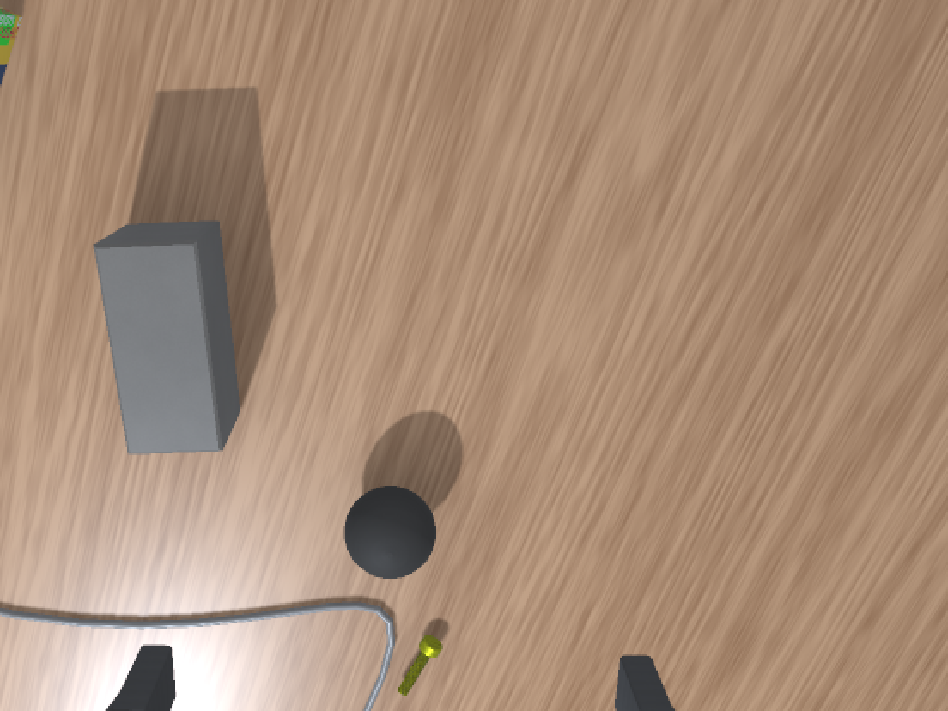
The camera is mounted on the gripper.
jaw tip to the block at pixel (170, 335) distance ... 9.1 in
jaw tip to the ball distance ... 9.5 in
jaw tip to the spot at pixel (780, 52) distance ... 12.6 in
